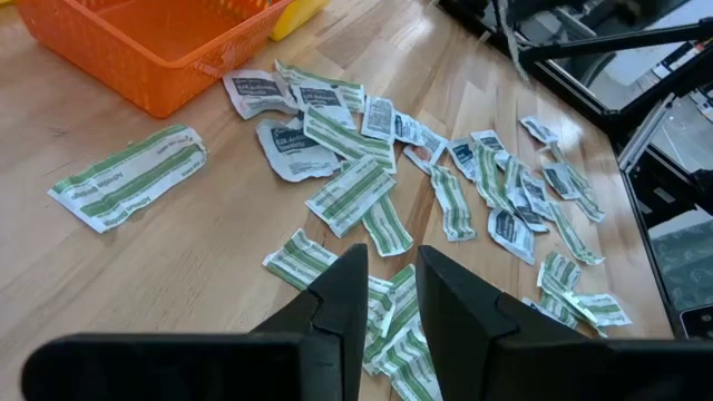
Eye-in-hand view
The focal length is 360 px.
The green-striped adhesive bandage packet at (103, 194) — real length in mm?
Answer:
It's 81 millimetres long.
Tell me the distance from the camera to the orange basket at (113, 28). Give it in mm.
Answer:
It's about 181 millimetres away.
